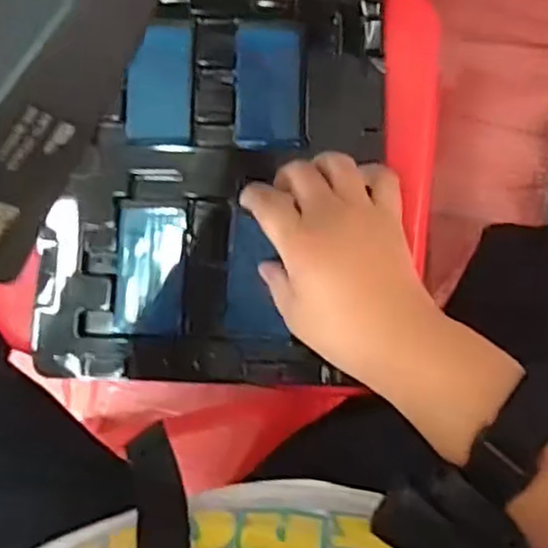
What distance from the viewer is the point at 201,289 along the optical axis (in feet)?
1.504

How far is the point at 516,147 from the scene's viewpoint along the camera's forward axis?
929mm

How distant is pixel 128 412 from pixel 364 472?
0.550 metres

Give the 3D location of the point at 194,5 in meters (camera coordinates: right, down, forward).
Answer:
(-0.054, -0.181, 0.452)

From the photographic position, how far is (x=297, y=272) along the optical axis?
1.217 ft

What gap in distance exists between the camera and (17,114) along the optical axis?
0.394ft

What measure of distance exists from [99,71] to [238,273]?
0.331m

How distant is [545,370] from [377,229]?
10.79 inches

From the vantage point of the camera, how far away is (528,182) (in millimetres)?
936

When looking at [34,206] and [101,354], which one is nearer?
[34,206]

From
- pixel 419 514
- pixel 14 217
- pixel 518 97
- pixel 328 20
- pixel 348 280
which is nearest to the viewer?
pixel 14 217

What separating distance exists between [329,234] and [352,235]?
1.2 cm

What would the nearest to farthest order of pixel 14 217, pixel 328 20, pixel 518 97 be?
1. pixel 14 217
2. pixel 328 20
3. pixel 518 97

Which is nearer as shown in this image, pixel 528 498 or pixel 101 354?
pixel 528 498

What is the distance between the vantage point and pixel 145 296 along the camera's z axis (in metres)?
0.460

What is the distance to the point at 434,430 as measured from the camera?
1.134ft

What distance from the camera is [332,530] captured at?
33.7 centimetres

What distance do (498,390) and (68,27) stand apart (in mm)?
284

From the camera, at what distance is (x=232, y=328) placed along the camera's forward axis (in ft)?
1.498

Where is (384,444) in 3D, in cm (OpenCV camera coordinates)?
(7.0, 10.5, 46.1)

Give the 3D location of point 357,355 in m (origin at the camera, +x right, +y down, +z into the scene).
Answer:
(0.042, 0.040, 0.364)

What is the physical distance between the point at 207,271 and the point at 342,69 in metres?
0.160

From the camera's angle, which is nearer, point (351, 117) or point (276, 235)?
point (276, 235)
